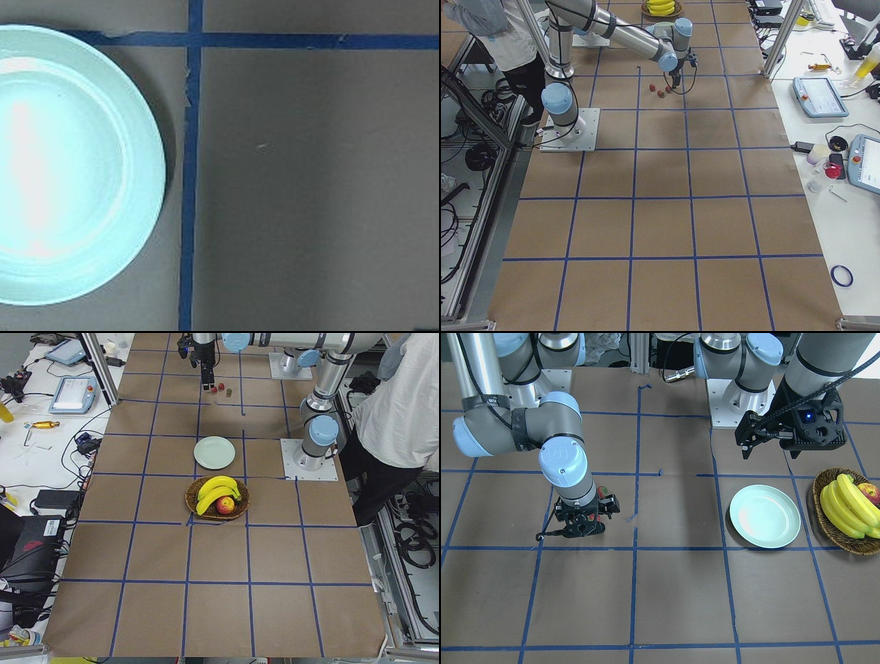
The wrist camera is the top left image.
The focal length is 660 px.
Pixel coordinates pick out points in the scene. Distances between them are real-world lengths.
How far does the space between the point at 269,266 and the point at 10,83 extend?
0.754ft

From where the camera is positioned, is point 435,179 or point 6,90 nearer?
point 6,90

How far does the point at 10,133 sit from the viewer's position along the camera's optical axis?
1.494 feet

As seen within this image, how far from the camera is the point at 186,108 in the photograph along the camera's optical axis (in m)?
0.466

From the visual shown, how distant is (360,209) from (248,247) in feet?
0.282

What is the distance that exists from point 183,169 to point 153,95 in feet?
0.187

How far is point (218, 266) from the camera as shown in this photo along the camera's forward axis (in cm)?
49.7

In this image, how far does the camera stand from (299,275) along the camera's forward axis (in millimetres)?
503

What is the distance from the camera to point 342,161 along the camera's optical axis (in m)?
0.483

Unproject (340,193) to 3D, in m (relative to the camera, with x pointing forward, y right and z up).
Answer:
(0.489, 0.087, -0.021)

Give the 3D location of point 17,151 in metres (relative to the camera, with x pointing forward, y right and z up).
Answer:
(0.459, -0.142, 0.010)

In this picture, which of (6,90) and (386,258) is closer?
(6,90)

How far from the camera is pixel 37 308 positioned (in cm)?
49.6

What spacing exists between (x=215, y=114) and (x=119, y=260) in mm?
125

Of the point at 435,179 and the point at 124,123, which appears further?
the point at 435,179

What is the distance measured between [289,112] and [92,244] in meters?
0.170

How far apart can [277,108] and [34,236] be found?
19.8 centimetres

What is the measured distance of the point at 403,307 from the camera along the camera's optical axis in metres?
0.515

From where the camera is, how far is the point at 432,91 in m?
0.476

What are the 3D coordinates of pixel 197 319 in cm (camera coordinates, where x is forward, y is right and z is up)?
(50.7, -1.7, -11.8)

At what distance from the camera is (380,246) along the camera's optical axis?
1.644 ft
